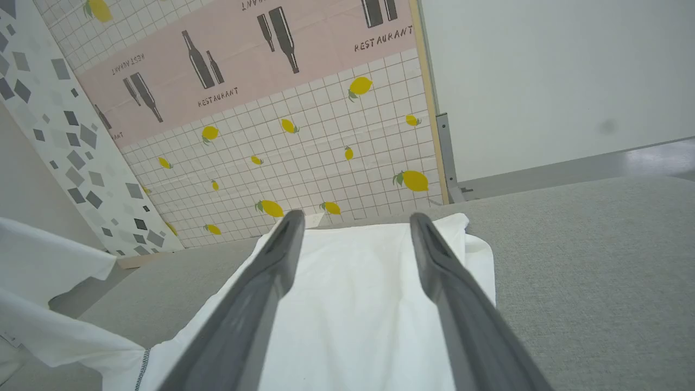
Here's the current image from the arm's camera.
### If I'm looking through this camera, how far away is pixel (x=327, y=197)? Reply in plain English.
The scene depth at pixel (x=327, y=197) is 1030 mm.

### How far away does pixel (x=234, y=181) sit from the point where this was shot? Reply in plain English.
Pixel (x=234, y=181) sits 1080 mm from the camera.

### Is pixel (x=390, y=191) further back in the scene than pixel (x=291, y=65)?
yes

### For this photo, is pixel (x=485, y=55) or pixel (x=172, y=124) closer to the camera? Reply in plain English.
Pixel (x=485, y=55) and pixel (x=172, y=124) differ in depth, and the closer of them is pixel (x=485, y=55).

